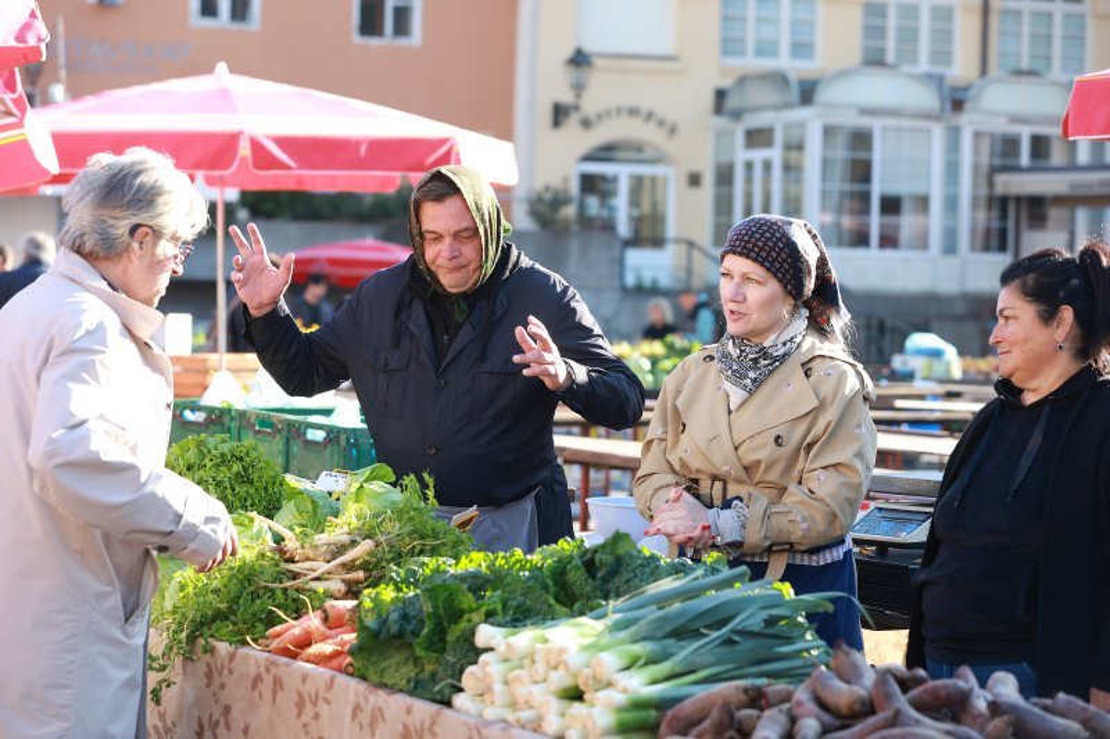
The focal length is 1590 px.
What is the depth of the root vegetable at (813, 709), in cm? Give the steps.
Edge pixels: (800, 684), (834, 730)
True span ≈ 10.2 cm
Span in the image = sqrt((834 - 800)^2 + (730 - 684)^2) = 57 px
Distance from the camera = focal length * true span / span in the image = 1590 * 10.2 / 57 = 284.5 cm
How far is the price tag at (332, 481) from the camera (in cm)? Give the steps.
Edge pixels: (315, 481), (349, 481)
True span ≈ 10.8 cm
Span in the image = 349 - 315 = 34 px
Distance from the camera = focal length * true span / span in the image = 1590 * 10.8 / 34 = 505.1 cm
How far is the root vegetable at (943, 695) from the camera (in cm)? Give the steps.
Edge pixels: (905, 697), (973, 691)
True span ≈ 12.3 cm
Span in the image = sqrt((973 - 905)^2 + (697 - 691)^2) = 68 px
Distance from the camera = focal length * true span / span in the image = 1590 * 12.3 / 68 = 287.6 cm
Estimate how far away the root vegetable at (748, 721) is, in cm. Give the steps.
Edge pixels: (748, 707), (748, 738)
True span ≈ 5.7 cm
Span in the image = 738 - 707 = 31 px
Distance from the camera = focal length * true span / span in the image = 1590 * 5.7 / 31 = 292.4 cm
